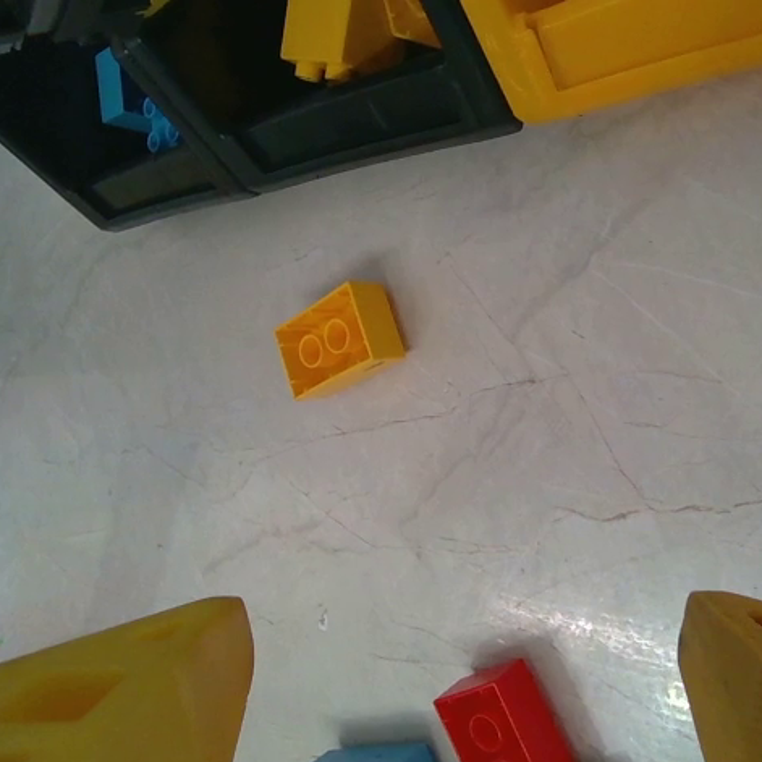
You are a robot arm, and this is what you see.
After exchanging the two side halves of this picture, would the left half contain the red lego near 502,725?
yes
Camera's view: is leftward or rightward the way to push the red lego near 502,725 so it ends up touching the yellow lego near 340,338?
leftward
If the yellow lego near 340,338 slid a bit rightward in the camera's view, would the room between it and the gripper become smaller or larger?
smaller
